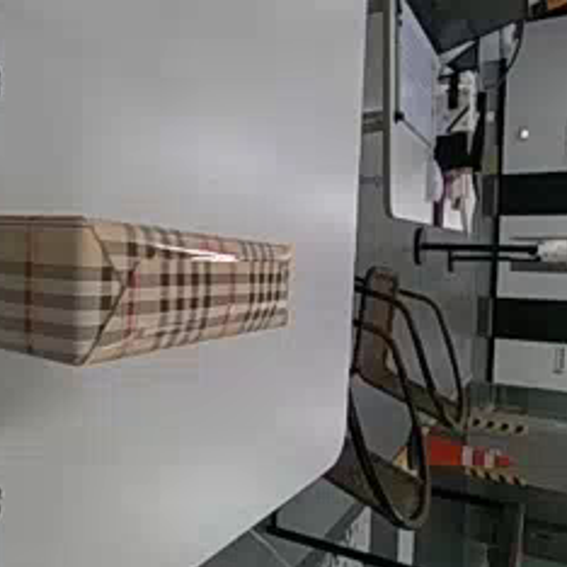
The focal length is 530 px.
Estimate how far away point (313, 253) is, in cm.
48.3
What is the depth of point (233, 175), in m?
0.355
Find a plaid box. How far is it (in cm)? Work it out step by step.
Position in the image: (78, 291)
Edges: (54, 358), (62, 218)
Size in the image = sqrt((62 - 54)**2 + (358 - 218)**2) = 140 px
Real size ~ 2.9 cm
Depth = focal length * real size / size in the image = 530 * 2.9 / 140 = 11.0 cm
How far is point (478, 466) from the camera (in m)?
4.269
